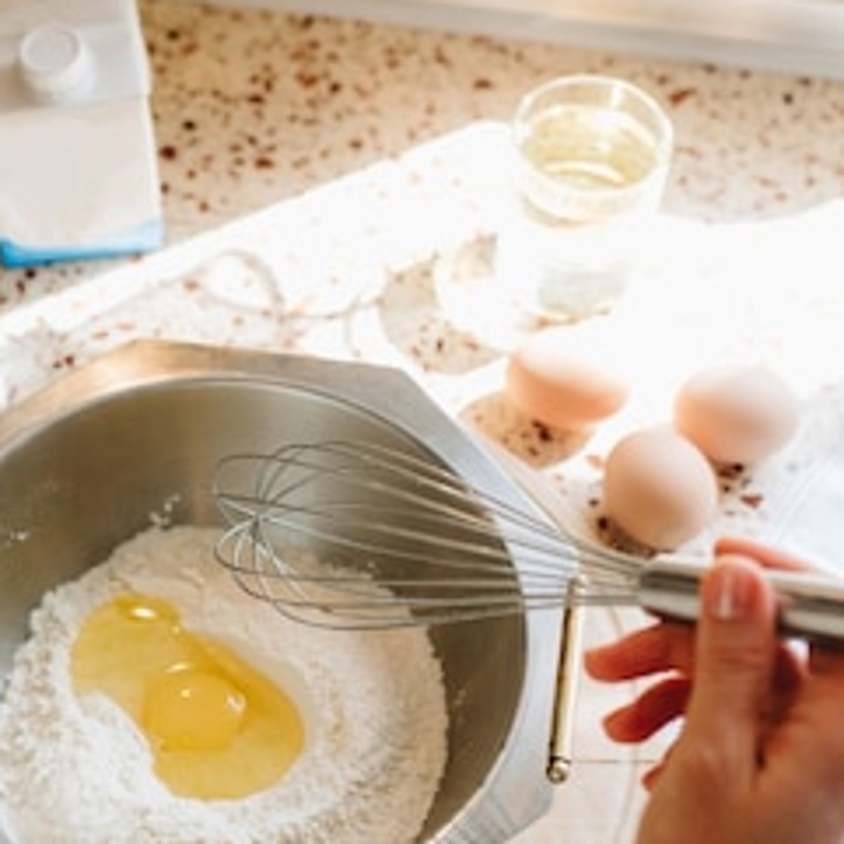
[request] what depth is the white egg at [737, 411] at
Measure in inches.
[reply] 35.0 in or so.
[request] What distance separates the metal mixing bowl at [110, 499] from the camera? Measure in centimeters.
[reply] Estimated at 93.0 cm.
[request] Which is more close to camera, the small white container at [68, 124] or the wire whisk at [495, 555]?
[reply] The wire whisk, I think.
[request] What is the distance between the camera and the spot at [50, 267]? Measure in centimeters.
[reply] 100.6 cm or so.
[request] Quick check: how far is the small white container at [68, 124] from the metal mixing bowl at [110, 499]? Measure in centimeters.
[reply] Somewhere around 18.2 cm.
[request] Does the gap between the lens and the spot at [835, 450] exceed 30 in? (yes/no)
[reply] Yes
